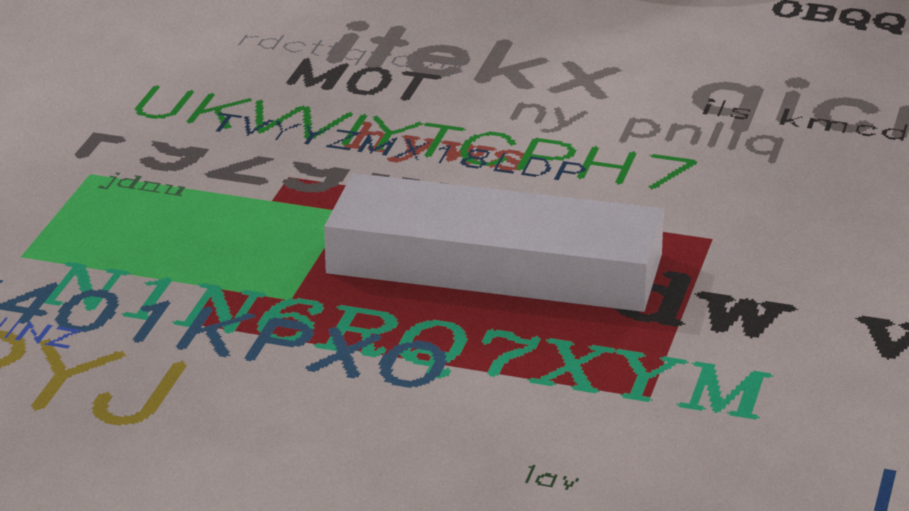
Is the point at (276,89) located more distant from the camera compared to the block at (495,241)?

Yep.

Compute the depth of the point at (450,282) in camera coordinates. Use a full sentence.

The range from the camera to the point at (450,282) is 66.4 centimeters.

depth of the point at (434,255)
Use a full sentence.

From the lens, the point at (434,255) is about 66.1 centimeters away.

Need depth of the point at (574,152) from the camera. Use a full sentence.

Measured from the camera, the point at (574,152) is 72.8 centimeters away.

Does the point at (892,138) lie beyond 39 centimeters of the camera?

Yep.

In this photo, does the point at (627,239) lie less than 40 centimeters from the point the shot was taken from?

Nope.

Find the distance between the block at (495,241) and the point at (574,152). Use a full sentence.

A string stretched from the block at (495,241) to the point at (574,152) would measure 8.0 centimeters.

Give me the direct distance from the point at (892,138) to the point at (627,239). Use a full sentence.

The direct distance between the point at (892,138) and the point at (627,239) works out to 11.7 centimeters.

